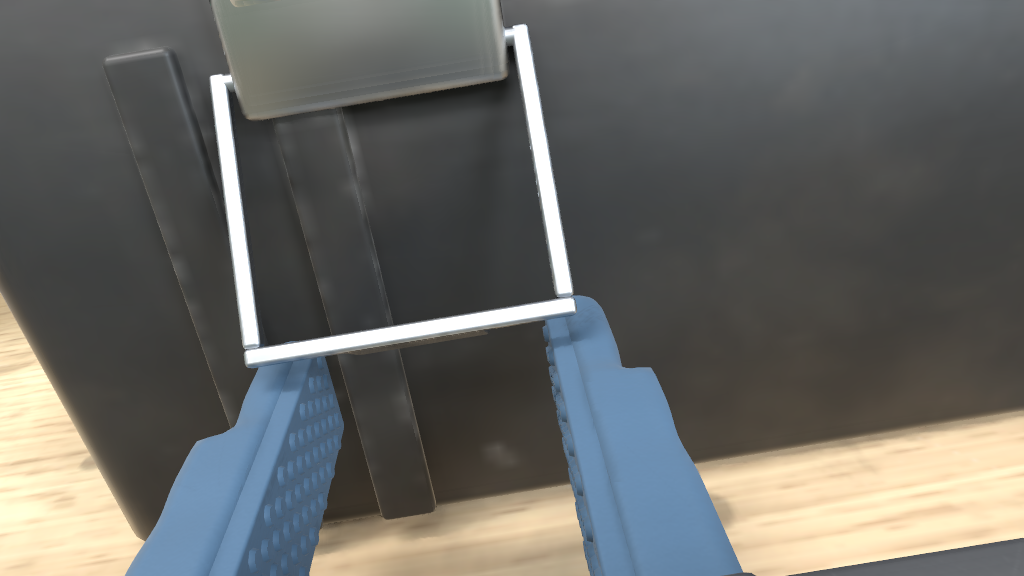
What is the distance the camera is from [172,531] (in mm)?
101

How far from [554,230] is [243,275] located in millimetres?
51

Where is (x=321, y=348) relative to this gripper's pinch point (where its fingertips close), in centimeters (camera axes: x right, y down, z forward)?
(-1.7, -0.5, -2.4)

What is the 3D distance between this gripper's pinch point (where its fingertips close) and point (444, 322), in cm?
2.6

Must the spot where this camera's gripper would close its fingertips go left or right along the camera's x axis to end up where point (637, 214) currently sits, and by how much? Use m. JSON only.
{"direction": "right", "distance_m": 0.038}

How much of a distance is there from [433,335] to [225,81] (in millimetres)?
55

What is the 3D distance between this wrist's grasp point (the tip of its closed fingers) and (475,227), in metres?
0.027

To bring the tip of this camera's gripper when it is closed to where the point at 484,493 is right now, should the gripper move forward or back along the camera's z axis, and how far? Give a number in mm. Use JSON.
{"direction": "forward", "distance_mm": 30}

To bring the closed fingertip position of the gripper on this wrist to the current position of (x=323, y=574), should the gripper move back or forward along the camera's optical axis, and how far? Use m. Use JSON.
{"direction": "forward", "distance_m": 0.019}

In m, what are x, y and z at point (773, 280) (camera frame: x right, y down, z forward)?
(0.053, -0.002, 0.161)

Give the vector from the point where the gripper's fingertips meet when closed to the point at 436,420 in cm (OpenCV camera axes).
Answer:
(-0.3, 1.4, 2.0)

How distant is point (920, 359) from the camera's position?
6.79 inches

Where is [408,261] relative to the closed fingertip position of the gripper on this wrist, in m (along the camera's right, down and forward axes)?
(-0.006, -0.020, 0.003)

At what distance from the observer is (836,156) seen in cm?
15.0

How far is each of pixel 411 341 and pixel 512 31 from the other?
0.176 ft

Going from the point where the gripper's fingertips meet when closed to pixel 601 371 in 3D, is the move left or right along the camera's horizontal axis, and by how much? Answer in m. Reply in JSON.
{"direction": "right", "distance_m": 0.027}

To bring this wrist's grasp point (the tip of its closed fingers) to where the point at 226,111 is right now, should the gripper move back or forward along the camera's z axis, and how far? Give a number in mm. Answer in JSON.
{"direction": "back", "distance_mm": 19}

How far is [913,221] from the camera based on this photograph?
15.8 centimetres

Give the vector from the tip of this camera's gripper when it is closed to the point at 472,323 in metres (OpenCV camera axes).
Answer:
(0.007, -0.009, -0.024)

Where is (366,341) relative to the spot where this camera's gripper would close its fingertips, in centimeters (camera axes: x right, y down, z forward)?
(-1.0, -0.6, -2.4)
